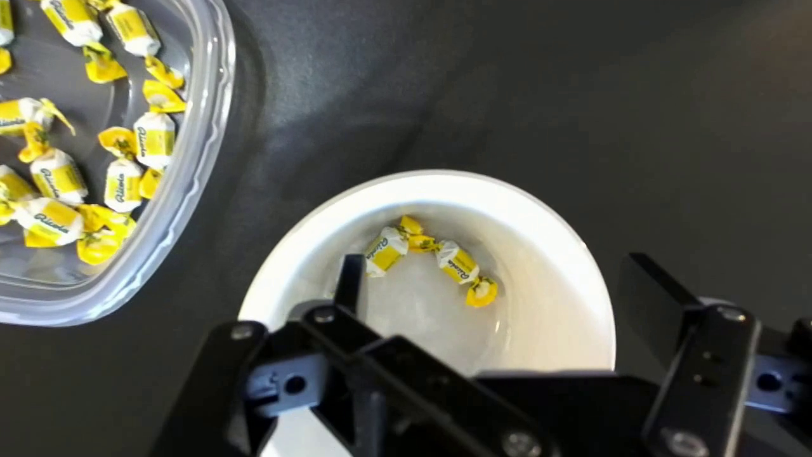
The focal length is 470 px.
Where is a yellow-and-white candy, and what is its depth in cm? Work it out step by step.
Location: (153, 127)
Endpoints: (154, 112), (154, 168)
Span in the image = 168 - 112 = 56 px
Physical span: about 2.6 cm
Depth = focal length * physical span / span in the image = 470 * 2.6 / 56 = 21.8 cm
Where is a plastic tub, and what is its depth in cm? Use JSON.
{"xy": [58, 291], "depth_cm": 19.8}
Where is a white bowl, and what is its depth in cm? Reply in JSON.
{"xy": [542, 331], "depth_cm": 24.0}
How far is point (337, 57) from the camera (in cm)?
24.2
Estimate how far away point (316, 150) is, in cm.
24.8
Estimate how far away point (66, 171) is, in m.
0.219
